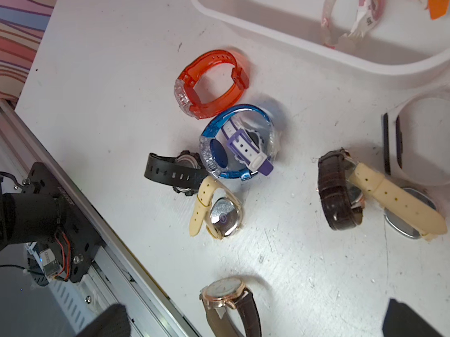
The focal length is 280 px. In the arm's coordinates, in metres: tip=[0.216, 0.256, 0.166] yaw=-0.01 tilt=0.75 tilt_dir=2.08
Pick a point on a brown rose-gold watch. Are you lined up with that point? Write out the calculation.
Brown rose-gold watch: pixel (228, 292)
Spot straight below the gripper: (340, 256)
Error right in the picture ≈ -0.095 m
Error up in the picture ≈ -0.032 m
Picture right, in the arm's axes = (cos(yaw), sin(yaw)) = (cos(-0.01), sin(-0.01)) = (1.000, -0.010)
Picture up, in the arm's axes = (-sin(yaw), cos(yaw)) = (0.010, 1.000)
Move = error right × picture right + error up × picture up = -0.095 × (1.000, -0.010) + (-0.032) × (0.010, 1.000) = (-0.095, -0.031) m
Goal = tip + move = (0.216, 0.256) + (-0.095, -0.031) = (0.121, 0.225) m
Length of the move = √((-0.095)² + (-0.031)²) = 0.100 m
Lined up (within 0.02 m)? 0.100 ≥ 0.02, so no
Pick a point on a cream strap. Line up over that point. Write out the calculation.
Cream strap: pixel (394, 199)
Spot straight below the gripper: (340, 256)
Error right in the picture ≈ 0.045 m
Error up in the picture ≈ 0.042 m
Picture right, in the arm's axes = (cos(yaw), sin(yaw)) = (cos(-0.01), sin(-0.01)) = (1.000, -0.010)
Picture up, in the arm's axes = (-sin(yaw), cos(yaw)) = (0.010, 1.000)
Move = error right × picture right + error up × picture up = 0.045 × (1.000, -0.010) + 0.042 × (0.010, 1.000) = (0.045, 0.042) m
Goal = tip + move = (0.216, 0.256) + (0.045, 0.042) = (0.261, 0.298) m
Length of the move = √(0.045² + 0.042²) = 0.062 m
Lined up to begin with (within 0.02 m)? 0.062 ≥ 0.02, so no
